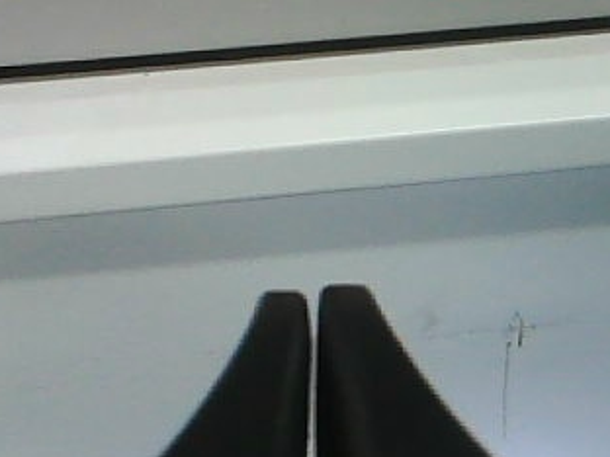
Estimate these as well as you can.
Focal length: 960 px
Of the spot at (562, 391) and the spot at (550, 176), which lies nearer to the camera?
spot at (550, 176)

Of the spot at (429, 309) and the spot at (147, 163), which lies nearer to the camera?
spot at (147, 163)

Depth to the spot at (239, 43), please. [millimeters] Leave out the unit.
365

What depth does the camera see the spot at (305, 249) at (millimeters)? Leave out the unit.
360

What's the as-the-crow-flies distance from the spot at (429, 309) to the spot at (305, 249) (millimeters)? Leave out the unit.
57

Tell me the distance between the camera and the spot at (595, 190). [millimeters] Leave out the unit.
359

